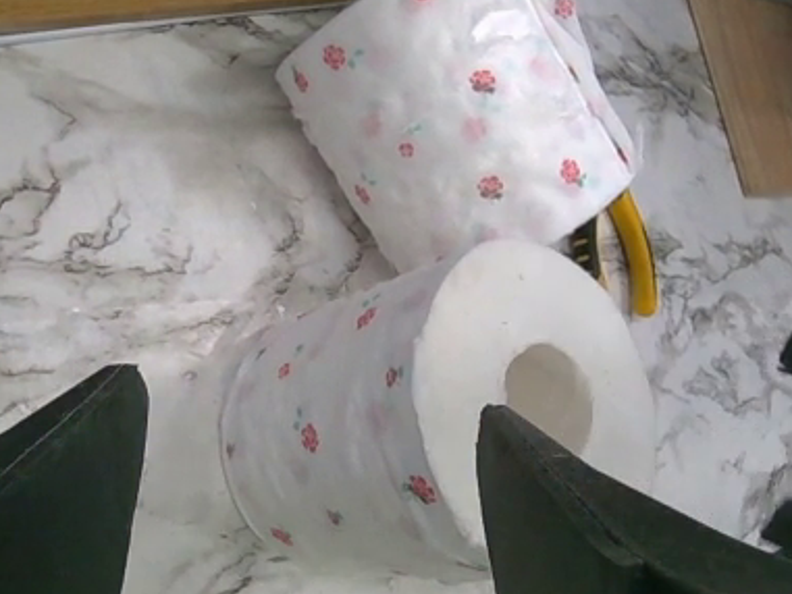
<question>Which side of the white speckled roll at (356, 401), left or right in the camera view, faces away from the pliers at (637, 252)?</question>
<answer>left</answer>
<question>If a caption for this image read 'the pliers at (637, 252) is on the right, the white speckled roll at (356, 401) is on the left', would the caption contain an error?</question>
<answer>no</answer>
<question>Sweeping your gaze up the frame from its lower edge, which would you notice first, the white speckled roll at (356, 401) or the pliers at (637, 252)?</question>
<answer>the white speckled roll</answer>
